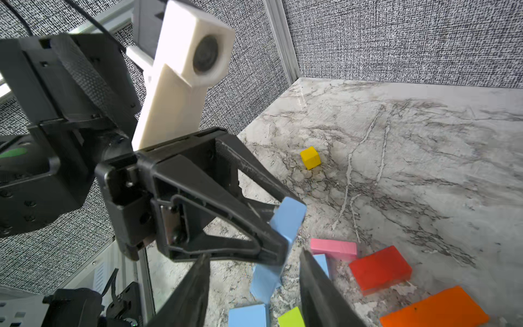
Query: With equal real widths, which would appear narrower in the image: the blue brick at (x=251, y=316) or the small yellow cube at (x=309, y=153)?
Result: the small yellow cube
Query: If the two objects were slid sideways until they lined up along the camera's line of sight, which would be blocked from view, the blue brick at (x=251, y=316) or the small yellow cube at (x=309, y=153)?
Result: the small yellow cube
